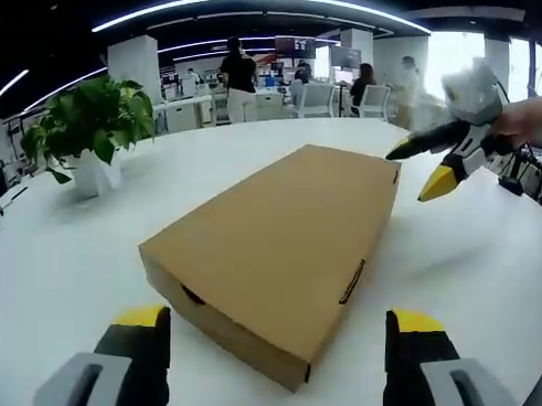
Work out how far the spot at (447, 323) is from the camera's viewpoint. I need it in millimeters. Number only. 166
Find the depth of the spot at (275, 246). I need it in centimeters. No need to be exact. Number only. 15
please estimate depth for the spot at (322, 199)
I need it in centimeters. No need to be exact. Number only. 21
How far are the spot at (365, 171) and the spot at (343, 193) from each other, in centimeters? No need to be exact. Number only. 7
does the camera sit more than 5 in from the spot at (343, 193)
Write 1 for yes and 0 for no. 1
